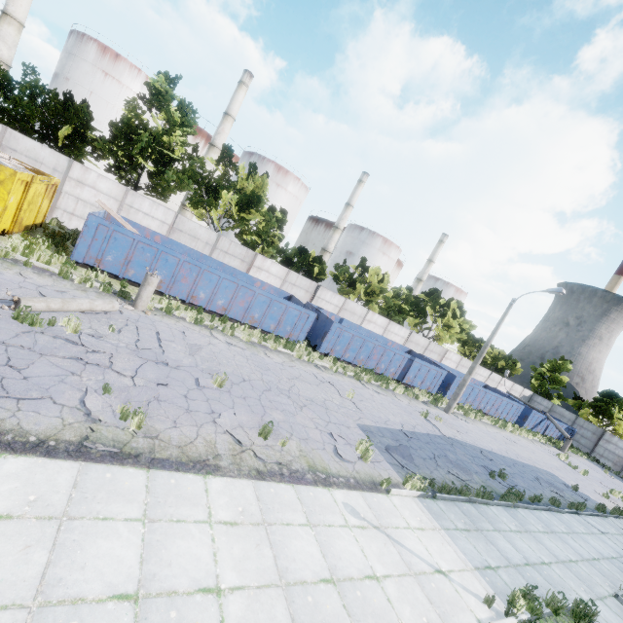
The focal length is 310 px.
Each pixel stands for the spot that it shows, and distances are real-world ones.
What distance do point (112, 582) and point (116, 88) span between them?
52465 millimetres

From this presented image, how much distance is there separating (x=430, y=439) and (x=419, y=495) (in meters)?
6.08

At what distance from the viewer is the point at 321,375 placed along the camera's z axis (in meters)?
15.6

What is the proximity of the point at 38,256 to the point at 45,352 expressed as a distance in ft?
21.8

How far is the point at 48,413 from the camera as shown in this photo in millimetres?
5461

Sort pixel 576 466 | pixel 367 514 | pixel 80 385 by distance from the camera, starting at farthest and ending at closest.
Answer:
pixel 576 466
pixel 367 514
pixel 80 385

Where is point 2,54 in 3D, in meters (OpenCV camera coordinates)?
(-34.88, -29.06, 35.16)

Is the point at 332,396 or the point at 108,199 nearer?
the point at 332,396

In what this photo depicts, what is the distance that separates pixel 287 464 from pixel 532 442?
29499 millimetres

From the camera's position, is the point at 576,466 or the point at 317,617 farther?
the point at 576,466

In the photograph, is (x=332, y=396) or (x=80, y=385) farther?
(x=332, y=396)

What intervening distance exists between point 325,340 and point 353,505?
12250mm

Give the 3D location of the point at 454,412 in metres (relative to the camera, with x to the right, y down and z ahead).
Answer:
(10.62, 7.50, 23.20)

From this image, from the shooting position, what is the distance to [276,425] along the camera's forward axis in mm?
8852

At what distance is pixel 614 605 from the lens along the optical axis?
862cm

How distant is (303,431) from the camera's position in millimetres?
9281

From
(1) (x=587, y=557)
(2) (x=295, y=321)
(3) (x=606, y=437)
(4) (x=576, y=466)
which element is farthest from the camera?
(3) (x=606, y=437)

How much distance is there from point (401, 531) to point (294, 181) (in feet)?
171

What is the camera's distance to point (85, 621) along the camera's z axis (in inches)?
128

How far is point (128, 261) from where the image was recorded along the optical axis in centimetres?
1373

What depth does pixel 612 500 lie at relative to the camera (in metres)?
21.2

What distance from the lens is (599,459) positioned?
35812 millimetres

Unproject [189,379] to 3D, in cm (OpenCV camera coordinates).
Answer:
(-350, 194, 891)
